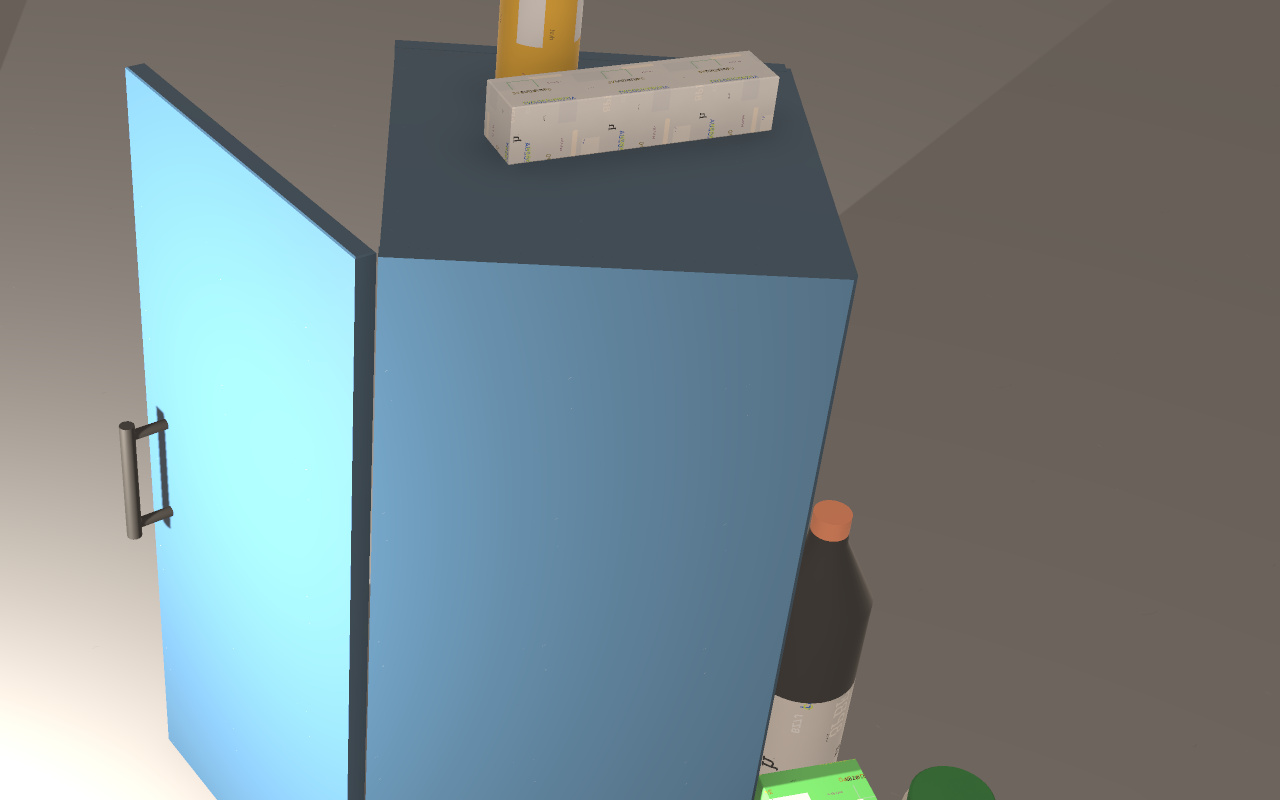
I need to know: is point x=299, y=792 over 70 centimetres from the camera? (Y/N)
Y
Does the box at pixel x=628, y=106 fall at a range of less than 200 centimetres from the camera? (Y/N)
Y
What's the distance from my viewpoint to point x=737, y=294?
I'd estimate 106 centimetres.
From where this photo was taken, how far away is point x=212, y=689?
142 centimetres from the camera.
Tell me how far into the scene point x=1200, y=401 sits, measured from the camera.
I'd estimate 213 centimetres.
Which is closer: point x=478, y=234, point x=260, y=750?
Point x=478, y=234 is nearer.
